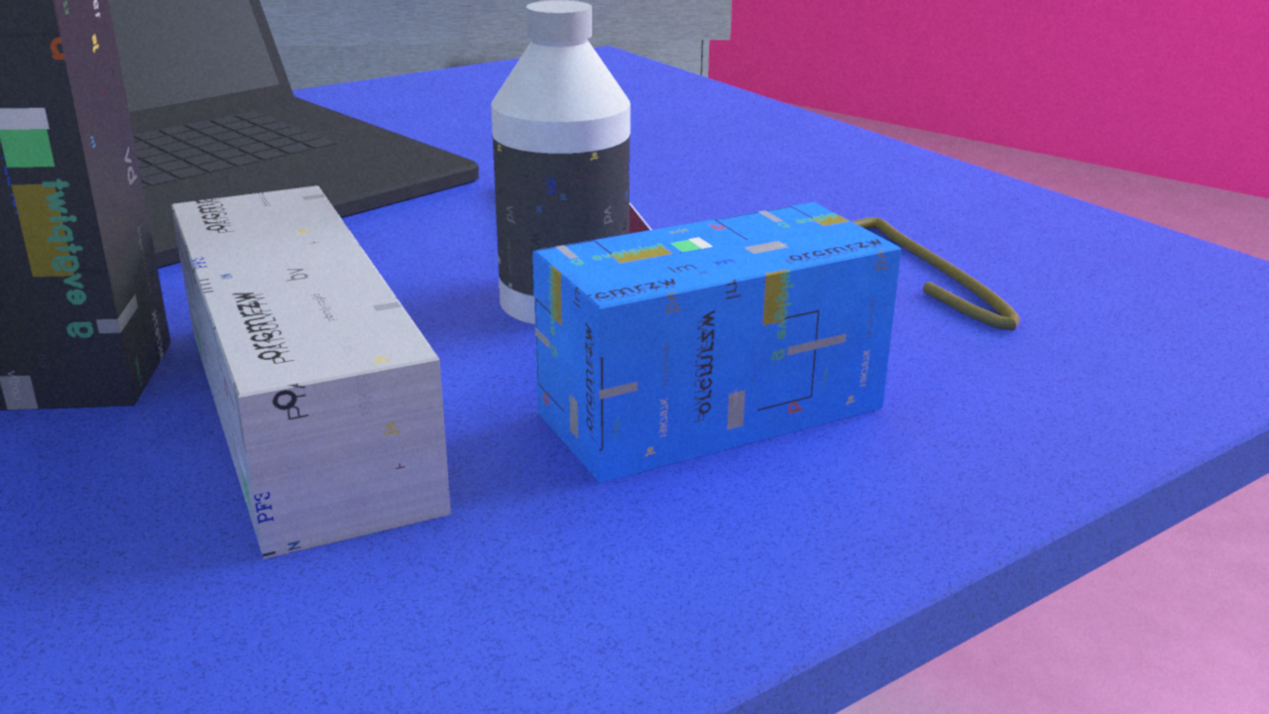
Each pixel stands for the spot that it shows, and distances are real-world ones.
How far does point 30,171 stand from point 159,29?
1.492ft

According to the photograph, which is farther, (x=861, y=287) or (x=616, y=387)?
(x=861, y=287)

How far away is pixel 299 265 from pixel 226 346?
0.245 feet

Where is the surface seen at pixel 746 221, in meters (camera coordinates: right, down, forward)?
(0.047, -0.057, 0.506)

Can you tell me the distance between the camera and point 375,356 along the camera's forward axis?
0.41 metres

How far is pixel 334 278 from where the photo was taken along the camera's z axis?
0.47 m

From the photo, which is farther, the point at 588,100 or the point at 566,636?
the point at 588,100

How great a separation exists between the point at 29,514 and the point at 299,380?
0.13 m

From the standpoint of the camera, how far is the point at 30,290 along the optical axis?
48.3 cm

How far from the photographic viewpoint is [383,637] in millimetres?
379

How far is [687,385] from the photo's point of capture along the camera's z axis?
1.507ft

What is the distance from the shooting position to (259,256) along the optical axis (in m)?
0.49

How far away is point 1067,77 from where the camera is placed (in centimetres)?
322.7

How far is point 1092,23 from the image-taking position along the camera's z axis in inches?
123.52

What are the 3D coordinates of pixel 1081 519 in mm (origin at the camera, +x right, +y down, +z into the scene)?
(165, 60, 442)

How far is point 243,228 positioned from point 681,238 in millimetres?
192

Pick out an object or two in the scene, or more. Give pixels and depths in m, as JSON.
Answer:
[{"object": "box", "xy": [311, 371], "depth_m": 0.401}]

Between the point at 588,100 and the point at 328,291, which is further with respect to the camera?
the point at 588,100
